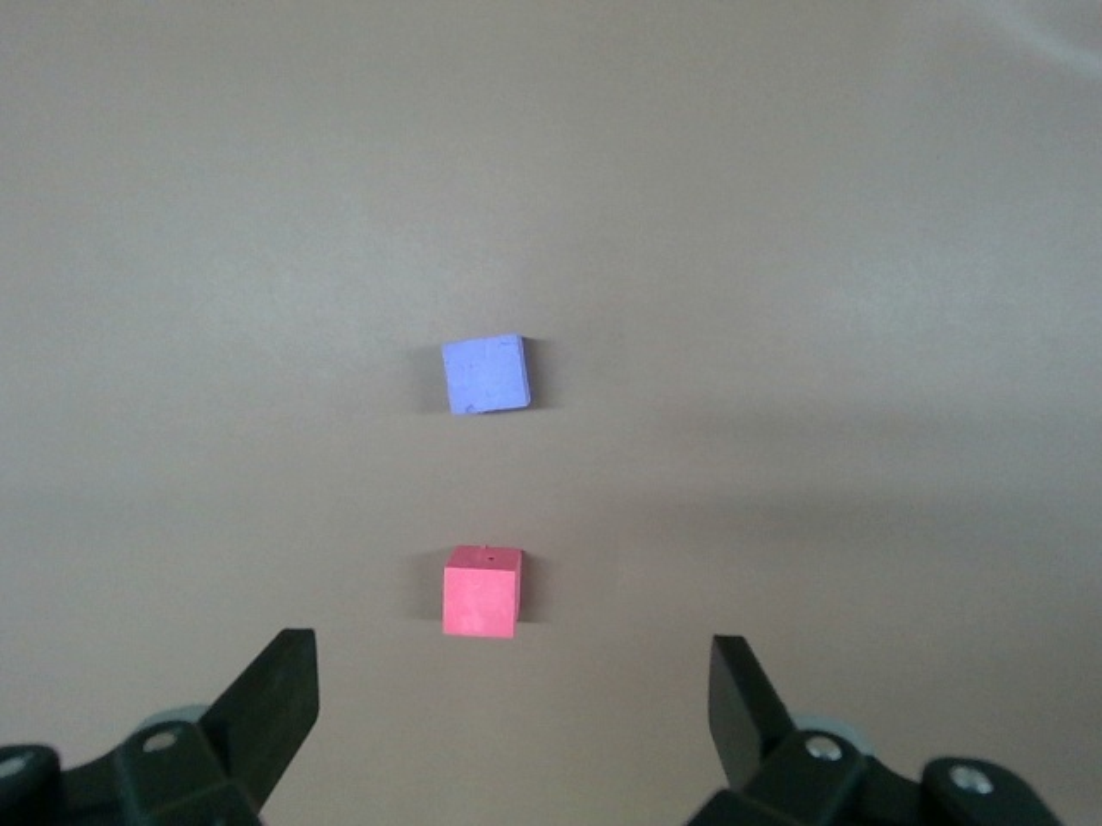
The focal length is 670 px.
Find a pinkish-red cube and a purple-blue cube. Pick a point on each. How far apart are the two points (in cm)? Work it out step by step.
Pinkish-red cube: at (479, 575), depth ≈ 55.4 cm
Purple-blue cube: at (488, 377), depth ≈ 53.6 cm
Difference across the image ≈ 16.3 cm
Depth difference = 55.4 - 53.6 = 1.8 cm
Distance = sqrt(difference across the image^2 + depth difference^2) = sqrt(16.3^2 + 1.8^2) = 16.4 cm
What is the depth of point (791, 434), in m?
0.595
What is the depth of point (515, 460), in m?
0.602
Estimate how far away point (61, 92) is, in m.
0.576
